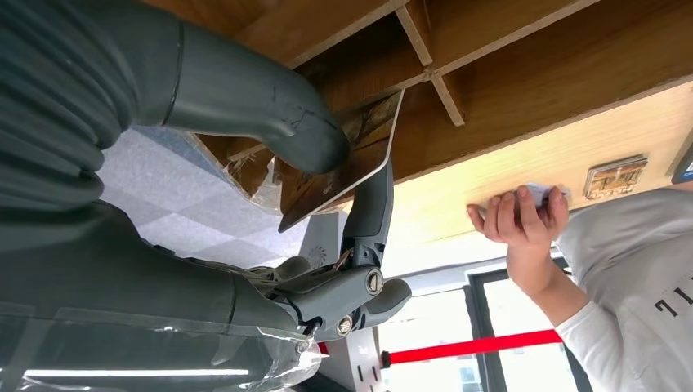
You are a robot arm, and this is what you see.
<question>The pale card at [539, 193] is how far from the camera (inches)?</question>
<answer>18.6 in</answer>
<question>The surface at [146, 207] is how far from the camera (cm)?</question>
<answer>200.3 cm</answer>
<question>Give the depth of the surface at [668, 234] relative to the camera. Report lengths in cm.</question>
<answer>70.7 cm</answer>
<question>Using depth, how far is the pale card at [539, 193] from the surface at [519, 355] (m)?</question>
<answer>3.212 m</answer>
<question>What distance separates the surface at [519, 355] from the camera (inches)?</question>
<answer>121.3 in</answer>
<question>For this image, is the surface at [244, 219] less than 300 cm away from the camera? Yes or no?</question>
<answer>yes</answer>
